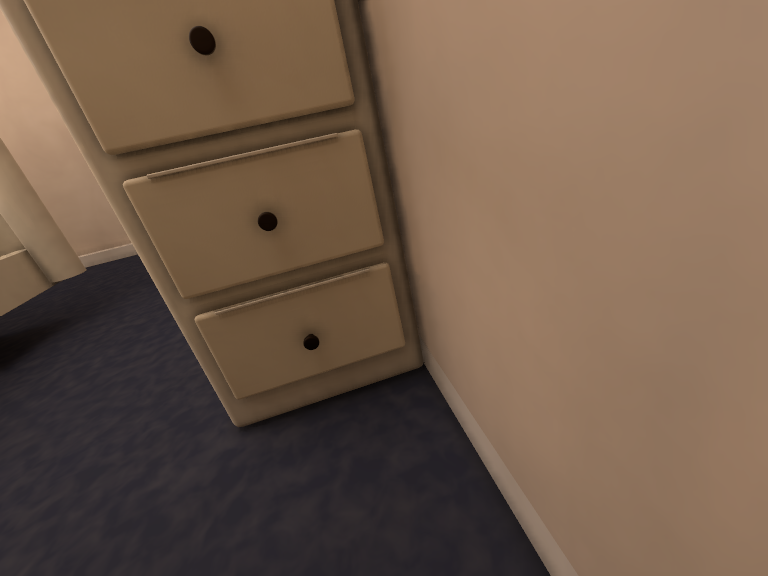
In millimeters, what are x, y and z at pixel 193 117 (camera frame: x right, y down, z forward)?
(-273, -244, 470)

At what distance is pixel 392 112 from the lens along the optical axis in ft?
1.59

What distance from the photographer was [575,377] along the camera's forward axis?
0.24m

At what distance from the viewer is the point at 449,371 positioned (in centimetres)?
58.9

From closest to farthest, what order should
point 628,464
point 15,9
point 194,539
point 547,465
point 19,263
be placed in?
1. point 628,464
2. point 547,465
3. point 15,9
4. point 194,539
5. point 19,263

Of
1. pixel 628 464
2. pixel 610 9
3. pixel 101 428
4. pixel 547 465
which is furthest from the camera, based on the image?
pixel 101 428

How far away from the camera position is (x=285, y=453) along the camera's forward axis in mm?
643

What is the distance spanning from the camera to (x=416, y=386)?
0.73 metres

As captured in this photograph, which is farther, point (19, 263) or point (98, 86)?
point (19, 263)

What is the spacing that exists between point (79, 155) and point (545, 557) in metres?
3.41

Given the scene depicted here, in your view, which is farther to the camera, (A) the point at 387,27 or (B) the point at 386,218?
(B) the point at 386,218

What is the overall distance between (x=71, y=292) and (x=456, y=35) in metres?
2.68

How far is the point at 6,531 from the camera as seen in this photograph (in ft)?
2.01

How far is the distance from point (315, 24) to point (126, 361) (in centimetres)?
117.8

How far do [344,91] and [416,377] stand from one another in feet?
1.92

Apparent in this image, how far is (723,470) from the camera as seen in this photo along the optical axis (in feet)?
0.51

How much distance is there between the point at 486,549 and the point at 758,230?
0.49 meters

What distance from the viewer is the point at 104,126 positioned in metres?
0.45

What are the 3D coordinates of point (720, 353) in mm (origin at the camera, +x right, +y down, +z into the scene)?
(147, 29, 143)

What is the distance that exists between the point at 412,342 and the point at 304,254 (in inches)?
12.42

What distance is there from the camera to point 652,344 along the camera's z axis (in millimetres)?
174

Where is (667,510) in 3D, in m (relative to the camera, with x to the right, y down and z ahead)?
(0.170, 0.133, 0.197)

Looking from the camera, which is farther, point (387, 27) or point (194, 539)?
point (194, 539)
